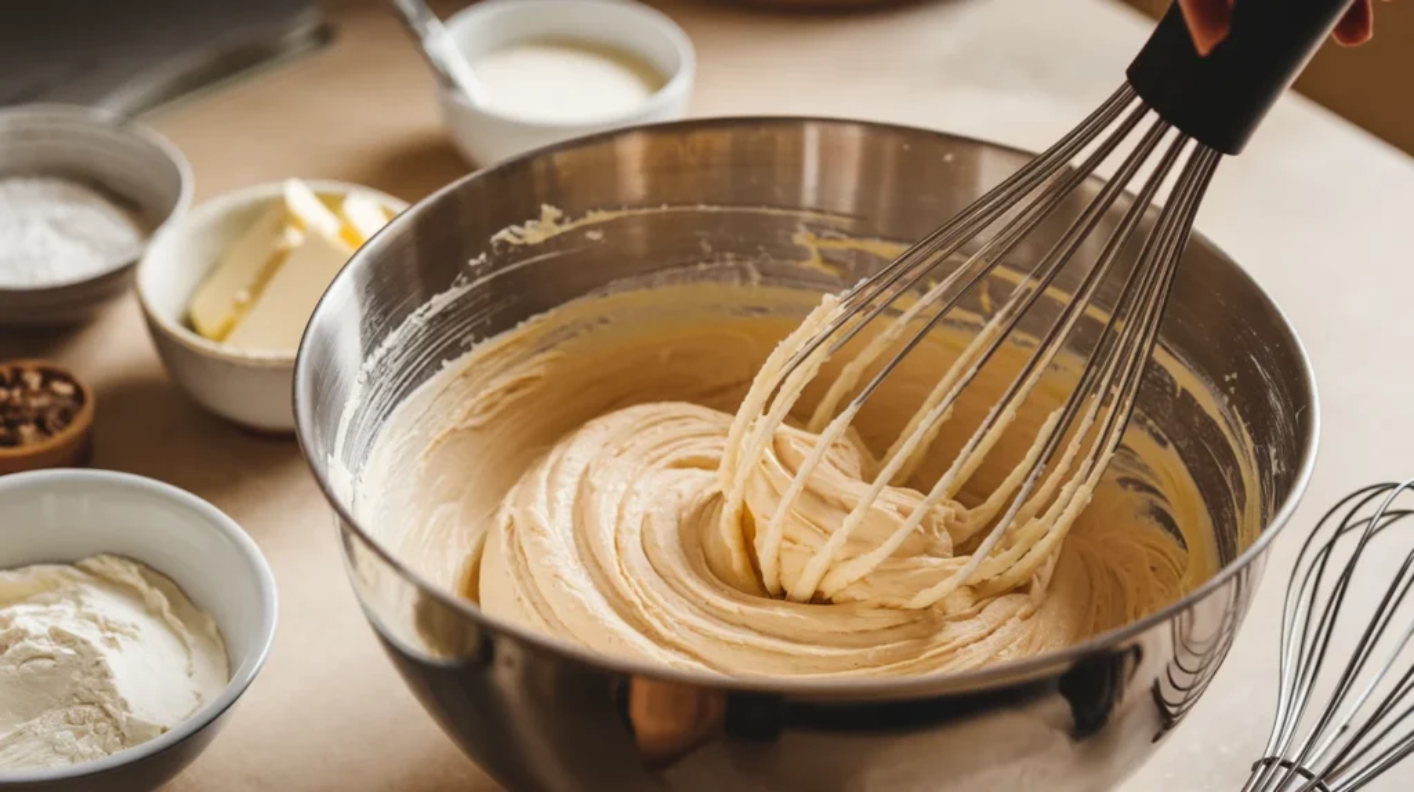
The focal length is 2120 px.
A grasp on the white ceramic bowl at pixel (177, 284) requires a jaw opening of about 3.5 inches.
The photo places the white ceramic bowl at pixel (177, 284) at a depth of 27.1 inches.
